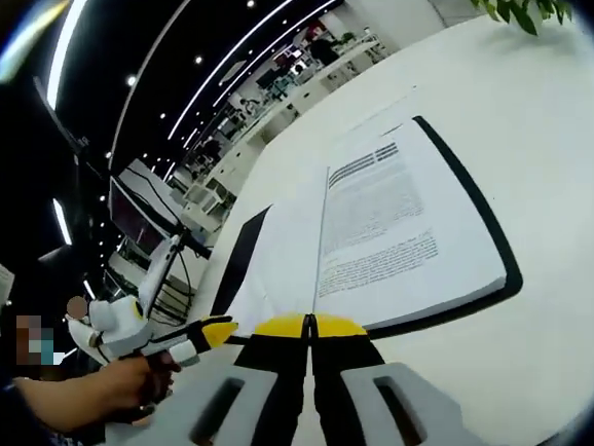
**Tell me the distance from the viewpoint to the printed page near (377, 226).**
22.2 centimetres

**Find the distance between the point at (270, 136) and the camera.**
314.6 centimetres

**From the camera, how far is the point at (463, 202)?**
15.4 centimetres

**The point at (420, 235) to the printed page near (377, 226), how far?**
5.5 centimetres

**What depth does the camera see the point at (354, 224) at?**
25.2 centimetres

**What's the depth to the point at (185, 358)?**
18.7 centimetres

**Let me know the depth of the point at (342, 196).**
30.5 centimetres

